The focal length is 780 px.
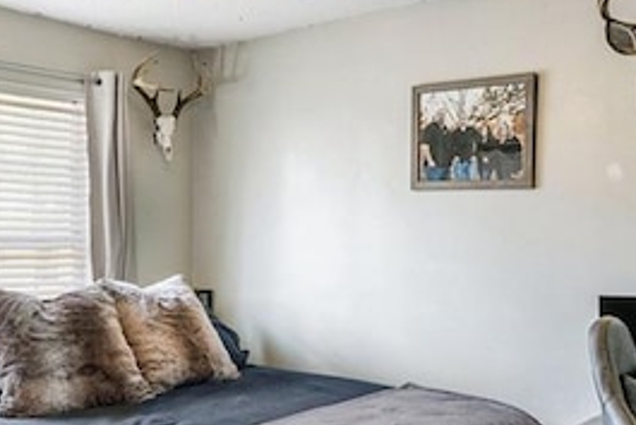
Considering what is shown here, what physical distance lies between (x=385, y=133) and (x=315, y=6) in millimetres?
724

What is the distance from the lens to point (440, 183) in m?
3.81

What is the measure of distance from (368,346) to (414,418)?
1.20 m

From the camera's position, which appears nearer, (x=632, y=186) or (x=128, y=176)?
(x=632, y=186)

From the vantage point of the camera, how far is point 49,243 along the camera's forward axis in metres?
4.11

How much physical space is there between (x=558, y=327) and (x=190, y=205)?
2431 millimetres

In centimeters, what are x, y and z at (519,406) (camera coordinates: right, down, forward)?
(89, 87, 349)

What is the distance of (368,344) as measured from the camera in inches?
160

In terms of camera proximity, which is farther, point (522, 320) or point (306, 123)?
point (306, 123)

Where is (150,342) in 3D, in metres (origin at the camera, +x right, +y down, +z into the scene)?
(-0.75, 0.58, 3.43)

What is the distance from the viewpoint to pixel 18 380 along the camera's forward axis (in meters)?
2.97

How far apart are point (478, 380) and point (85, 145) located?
2416 millimetres

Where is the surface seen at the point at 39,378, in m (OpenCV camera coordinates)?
(-1.10, 0.65, 2.99)

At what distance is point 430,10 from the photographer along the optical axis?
3.86 metres

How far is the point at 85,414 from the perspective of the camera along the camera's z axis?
9.66 ft

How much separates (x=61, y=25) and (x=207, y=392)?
7.10ft

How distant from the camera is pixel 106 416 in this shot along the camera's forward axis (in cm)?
291

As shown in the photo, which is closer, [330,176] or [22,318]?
[22,318]

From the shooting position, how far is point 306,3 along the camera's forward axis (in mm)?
3915

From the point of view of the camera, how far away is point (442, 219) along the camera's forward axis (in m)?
3.81

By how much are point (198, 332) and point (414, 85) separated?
160cm
